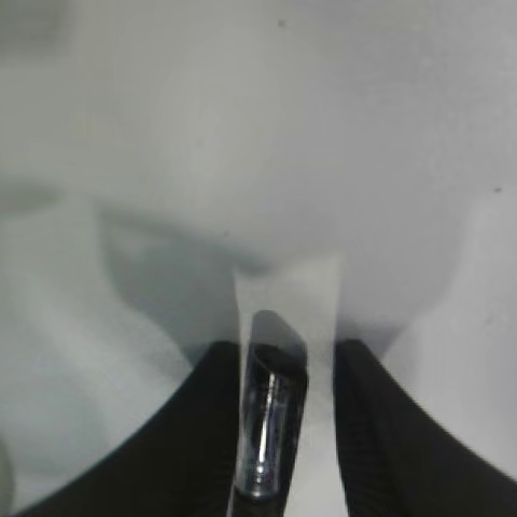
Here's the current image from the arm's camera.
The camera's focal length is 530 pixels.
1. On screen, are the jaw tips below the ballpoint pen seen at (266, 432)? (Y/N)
N.
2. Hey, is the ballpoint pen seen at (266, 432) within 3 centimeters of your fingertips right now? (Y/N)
Y.
